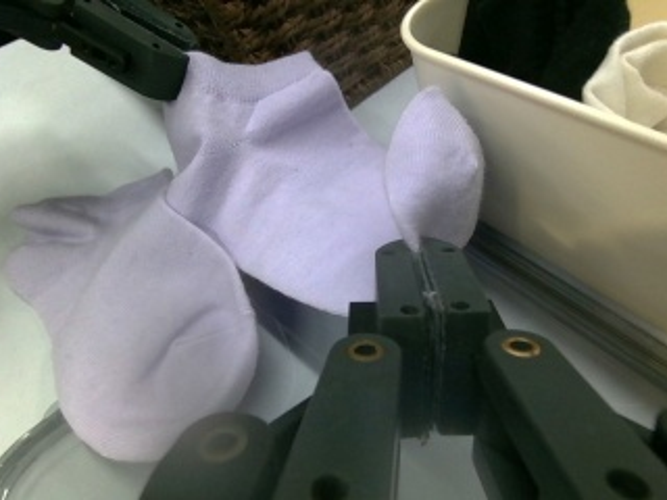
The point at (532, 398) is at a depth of 0.06 m.
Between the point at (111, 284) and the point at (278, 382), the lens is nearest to the point at (278, 382).
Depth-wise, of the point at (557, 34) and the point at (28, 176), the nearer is the point at (557, 34).
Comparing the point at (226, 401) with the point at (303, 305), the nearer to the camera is the point at (226, 401).
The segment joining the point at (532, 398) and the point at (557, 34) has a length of 0.12 m.
